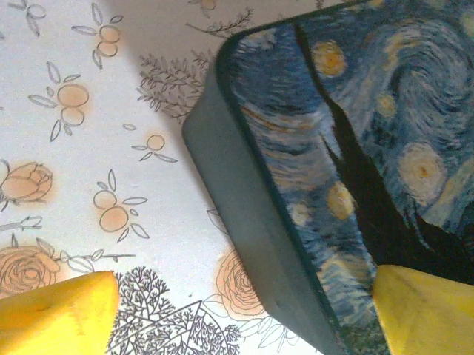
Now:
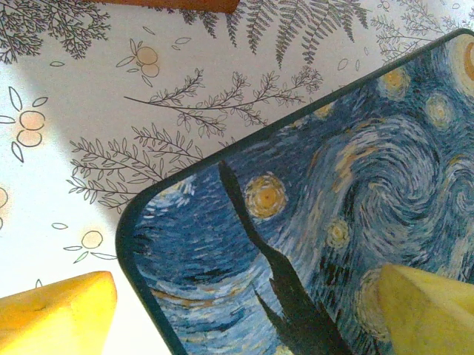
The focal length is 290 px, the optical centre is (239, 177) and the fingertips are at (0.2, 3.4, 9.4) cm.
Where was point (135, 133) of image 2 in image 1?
[194, 56]
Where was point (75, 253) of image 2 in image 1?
[142, 152]
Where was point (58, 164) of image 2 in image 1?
[129, 74]
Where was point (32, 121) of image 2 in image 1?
[110, 35]
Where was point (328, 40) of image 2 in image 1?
out of view
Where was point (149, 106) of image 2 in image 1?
[206, 34]
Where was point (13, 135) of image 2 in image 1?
[94, 45]
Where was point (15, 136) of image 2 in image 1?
[95, 45]
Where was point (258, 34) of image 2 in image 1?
out of view
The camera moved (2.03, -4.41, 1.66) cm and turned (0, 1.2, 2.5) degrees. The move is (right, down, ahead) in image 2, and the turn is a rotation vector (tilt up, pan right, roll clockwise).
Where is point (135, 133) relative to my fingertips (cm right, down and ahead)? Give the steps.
Same point in image 1: (194, 56)
Lens distortion: small
Without the rotation = (194, 56) rotated by (0, -1.2, -2.5) degrees = (182, 58)
Shift in y = 58 - 133 = -75 px
Pixels from centre = 58 - 177 = -119 px
Depth = (focal length × move down - pixels from centre × move ahead) / shift = (290 × (-4.41) - (-119) × 1.66) / (-75) = (-1278.9 - (-197.54)) / (-75) = -1081.36 / (-75) = 14.4 cm
Right of the camera = (x - centre x) × depth / focal length = (135 - 239) × 14.4 / 290 = -5.2 cm
Down from the camera = (y - centre y) × depth / focal length = (133 - 177) × 14.4 / 290 = -2.2 cm
Offset = (right, down, depth) - fingertips = (-5.2, -2.2, 14.4) - (0.2, 3.4, 9.4) = (-5.4, -5.6, 5.0) cm
Is that point where the fingertips would close? no
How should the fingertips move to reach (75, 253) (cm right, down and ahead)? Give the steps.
Same point in image 1: (142, 152)
Lens distortion: small
Without the rotation = (142, 152) rotated by (0, -1.2, -2.5) degrees = (134, 156)
Shift in y = 156 - 253 = -97 px
Pixels from centre = 156 - 177 = -21 px
Depth = (focal length × move down - pixels from centre × move ahead) / shift = (290 × (-4.41) - (-21) × 1.66) / (-97) = (-1278.9 - (-34.86)) / (-97) = -1244.04 / (-97) = 12.8 cm
Right of the camera = (x - centre x) × depth / focal length = (75 - 239) × 12.8 / 290 = -7.2 cm
Down from the camera = (y - centre y) × depth / focal length = (253 - 177) × 12.8 / 290 = 3.4 cm
Offset = (right, down, depth) - fingertips = (-7.2, 3.4, 12.8) - (0.2, 3.4, 9.4) = (-7.4, 0.0, 3.4) cm
Is that point where the fingertips would close? no
